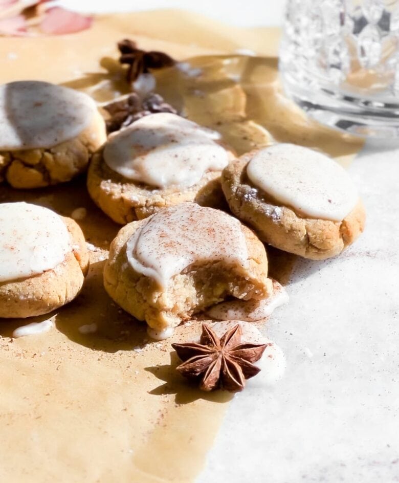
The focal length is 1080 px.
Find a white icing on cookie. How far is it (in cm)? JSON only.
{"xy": [164, 151], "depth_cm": 37.0}
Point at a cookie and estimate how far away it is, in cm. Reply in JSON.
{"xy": [183, 264], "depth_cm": 32.5}
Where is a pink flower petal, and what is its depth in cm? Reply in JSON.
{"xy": [64, 21], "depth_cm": 50.1}
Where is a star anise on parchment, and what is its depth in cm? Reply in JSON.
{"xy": [220, 360], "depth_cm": 31.4}
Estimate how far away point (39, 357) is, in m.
0.322
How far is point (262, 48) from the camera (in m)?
0.494
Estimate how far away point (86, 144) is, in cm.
38.6
